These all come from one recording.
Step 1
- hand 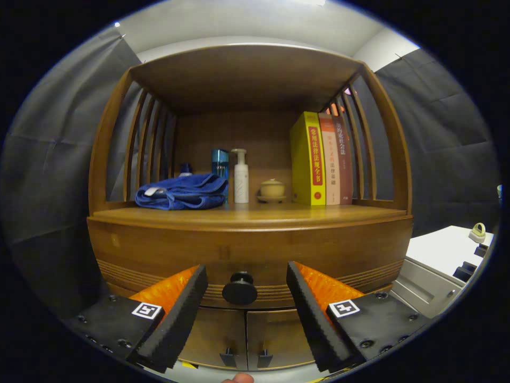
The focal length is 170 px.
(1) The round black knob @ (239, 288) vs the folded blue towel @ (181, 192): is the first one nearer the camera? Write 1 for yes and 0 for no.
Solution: 1
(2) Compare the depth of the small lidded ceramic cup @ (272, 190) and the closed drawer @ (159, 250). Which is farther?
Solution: The small lidded ceramic cup
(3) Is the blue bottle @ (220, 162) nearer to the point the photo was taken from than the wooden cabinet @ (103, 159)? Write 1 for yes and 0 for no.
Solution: 0
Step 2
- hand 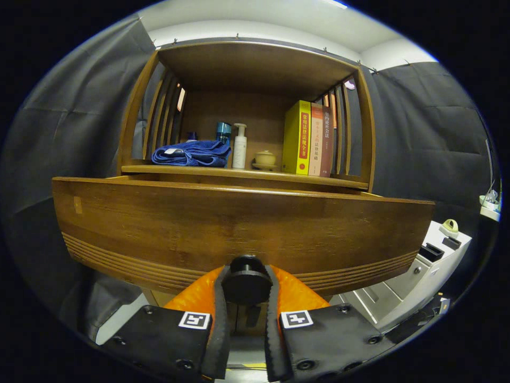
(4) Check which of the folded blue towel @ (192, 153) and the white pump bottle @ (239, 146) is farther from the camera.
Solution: The white pump bottle
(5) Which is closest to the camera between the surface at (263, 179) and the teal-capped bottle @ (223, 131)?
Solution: The surface at (263, 179)
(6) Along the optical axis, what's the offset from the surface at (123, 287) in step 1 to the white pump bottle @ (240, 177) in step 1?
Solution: Around 0.374 meters
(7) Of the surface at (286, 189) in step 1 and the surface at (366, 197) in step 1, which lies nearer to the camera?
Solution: The surface at (366, 197) in step 1
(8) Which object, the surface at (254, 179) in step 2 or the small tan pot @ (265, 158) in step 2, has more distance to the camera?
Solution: The small tan pot @ (265, 158) in step 2
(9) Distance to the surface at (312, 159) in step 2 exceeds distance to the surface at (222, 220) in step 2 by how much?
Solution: Around 0.383 meters
